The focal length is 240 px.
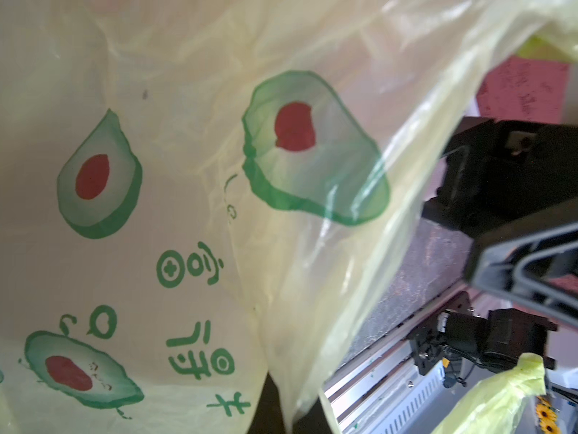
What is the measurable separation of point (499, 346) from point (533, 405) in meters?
0.505

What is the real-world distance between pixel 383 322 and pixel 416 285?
103mm

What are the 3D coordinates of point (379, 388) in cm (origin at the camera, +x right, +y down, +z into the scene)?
(13.7, 24.4, 37.2)

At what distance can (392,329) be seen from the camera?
40.3cm

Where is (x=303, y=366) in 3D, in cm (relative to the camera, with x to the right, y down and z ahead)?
(0.4, 4.1, 7.2)

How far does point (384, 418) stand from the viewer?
36.7 cm

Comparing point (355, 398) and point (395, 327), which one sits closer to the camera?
point (355, 398)

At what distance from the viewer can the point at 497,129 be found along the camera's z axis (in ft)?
0.472

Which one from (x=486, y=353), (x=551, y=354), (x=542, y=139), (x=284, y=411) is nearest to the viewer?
(x=284, y=411)

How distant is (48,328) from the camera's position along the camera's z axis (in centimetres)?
13.5

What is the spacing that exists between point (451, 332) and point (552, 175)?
1.275 feet

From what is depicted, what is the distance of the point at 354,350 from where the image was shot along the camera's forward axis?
1.165ft

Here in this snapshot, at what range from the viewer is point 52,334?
0.446 ft

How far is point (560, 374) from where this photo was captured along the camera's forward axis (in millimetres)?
300

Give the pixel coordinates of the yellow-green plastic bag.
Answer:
(184, 225)

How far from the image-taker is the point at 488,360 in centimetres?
35.4

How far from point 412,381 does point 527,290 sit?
42.6cm

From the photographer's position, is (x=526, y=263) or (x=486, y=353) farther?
(x=486, y=353)
